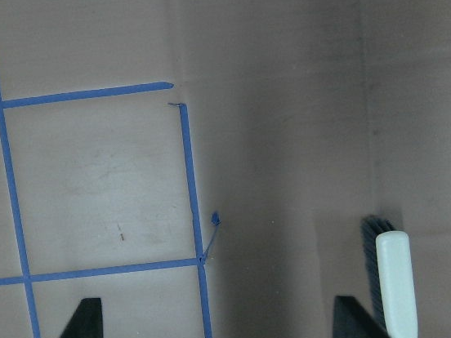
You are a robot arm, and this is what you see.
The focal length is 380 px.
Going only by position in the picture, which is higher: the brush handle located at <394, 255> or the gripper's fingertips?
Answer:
The brush handle located at <394, 255>
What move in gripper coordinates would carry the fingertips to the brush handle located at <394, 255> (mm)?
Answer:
Right 228 mm, then down 79 mm, then forward 288 mm
